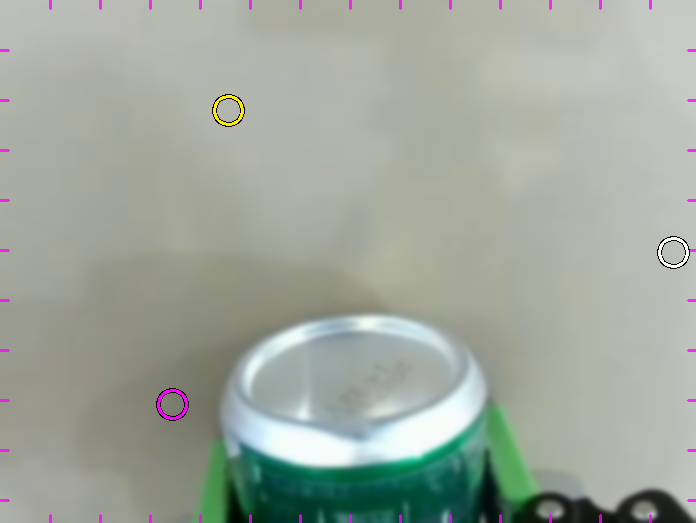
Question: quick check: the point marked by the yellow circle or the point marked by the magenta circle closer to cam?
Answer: point marked by the yellow circle

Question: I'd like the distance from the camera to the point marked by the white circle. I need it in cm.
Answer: 13.7

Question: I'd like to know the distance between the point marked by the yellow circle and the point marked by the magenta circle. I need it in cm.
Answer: 7.3

